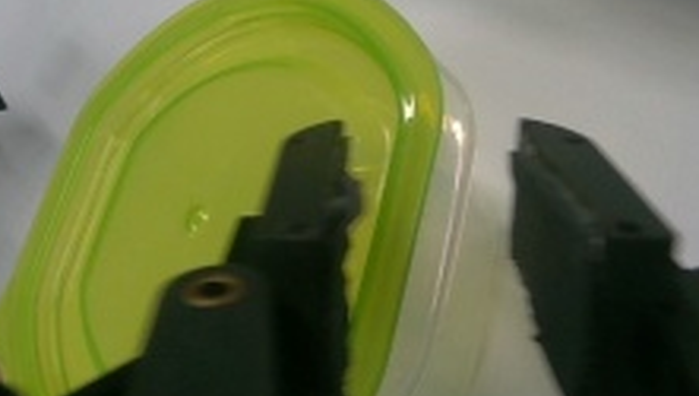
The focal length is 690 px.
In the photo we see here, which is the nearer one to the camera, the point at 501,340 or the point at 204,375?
the point at 204,375

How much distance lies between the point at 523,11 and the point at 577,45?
2.0 cm

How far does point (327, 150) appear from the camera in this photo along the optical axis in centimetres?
9.7

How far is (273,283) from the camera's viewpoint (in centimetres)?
7.7

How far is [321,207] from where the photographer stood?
0.082 m

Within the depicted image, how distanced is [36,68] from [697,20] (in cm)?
29.4

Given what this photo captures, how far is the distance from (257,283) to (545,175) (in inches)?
1.59

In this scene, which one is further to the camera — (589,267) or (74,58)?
(74,58)

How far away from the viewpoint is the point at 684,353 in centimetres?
6.7

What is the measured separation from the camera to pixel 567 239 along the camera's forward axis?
79mm

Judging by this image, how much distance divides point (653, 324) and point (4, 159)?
0.309 meters

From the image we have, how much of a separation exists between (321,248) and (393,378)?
97mm

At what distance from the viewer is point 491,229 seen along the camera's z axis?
163 mm

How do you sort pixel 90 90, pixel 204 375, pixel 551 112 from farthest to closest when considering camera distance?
pixel 90 90, pixel 551 112, pixel 204 375

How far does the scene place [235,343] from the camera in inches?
2.54

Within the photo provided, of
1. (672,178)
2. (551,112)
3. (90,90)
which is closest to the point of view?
(672,178)

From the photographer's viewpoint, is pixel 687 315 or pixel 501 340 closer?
pixel 687 315

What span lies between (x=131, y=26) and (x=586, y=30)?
0.665 ft

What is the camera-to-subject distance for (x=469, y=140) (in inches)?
6.82

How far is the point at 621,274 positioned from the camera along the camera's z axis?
0.072m

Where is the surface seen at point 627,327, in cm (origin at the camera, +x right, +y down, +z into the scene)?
(3.0, 1.4, 7.4)

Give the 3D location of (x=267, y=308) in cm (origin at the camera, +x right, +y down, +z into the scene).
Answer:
(-0.8, 1.1, 7.0)

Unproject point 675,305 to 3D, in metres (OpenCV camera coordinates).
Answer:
(0.034, 0.011, 0.071)
